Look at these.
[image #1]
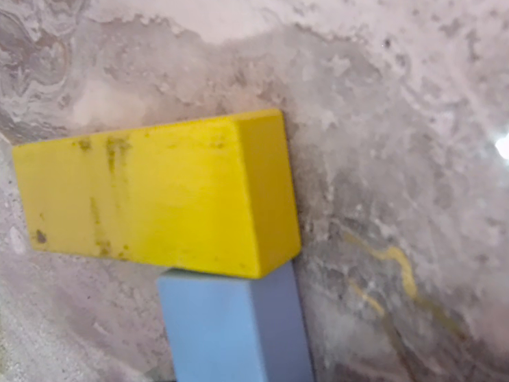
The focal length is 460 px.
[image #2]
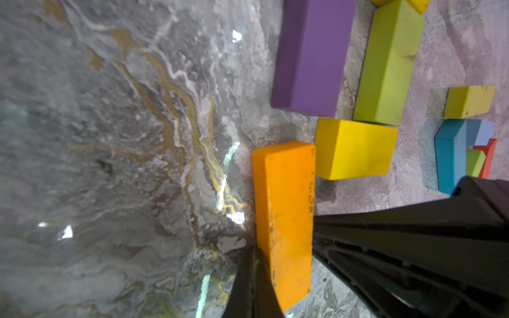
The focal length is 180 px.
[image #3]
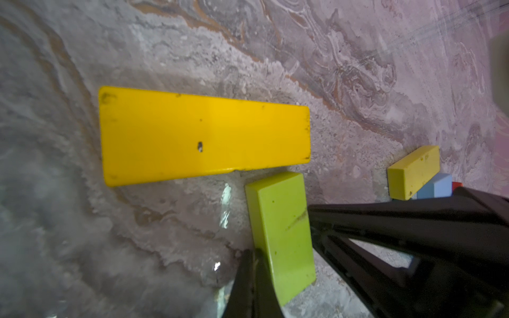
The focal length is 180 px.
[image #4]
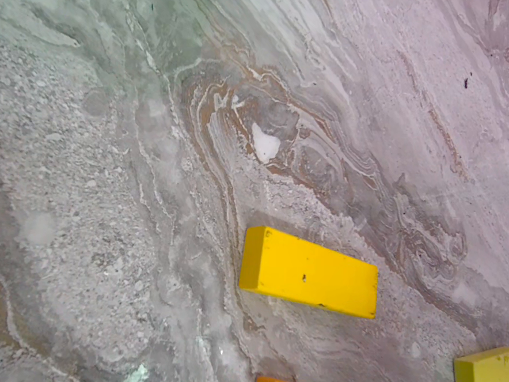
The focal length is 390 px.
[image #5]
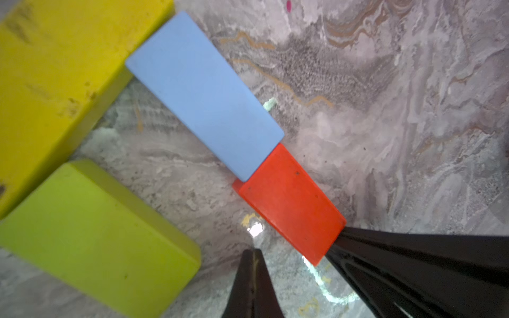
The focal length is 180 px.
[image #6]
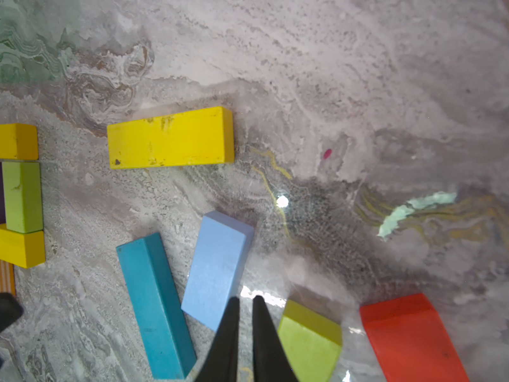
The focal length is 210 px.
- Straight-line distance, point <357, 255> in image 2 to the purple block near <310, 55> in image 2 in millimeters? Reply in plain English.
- Best guess: 90 millimetres.
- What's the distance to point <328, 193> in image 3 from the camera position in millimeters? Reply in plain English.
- I'd say 131 millimetres.
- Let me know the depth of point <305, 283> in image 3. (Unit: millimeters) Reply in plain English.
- Estimated at 98 millimetres.
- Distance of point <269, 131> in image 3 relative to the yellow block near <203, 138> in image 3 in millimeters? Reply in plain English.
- ~31 millimetres
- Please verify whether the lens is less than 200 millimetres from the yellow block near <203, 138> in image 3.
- Yes.
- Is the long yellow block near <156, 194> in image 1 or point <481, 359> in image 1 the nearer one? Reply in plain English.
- Point <481, 359> in image 1 is closest.
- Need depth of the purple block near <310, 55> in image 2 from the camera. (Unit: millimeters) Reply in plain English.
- The purple block near <310, 55> in image 2 sits about 71 millimetres away.
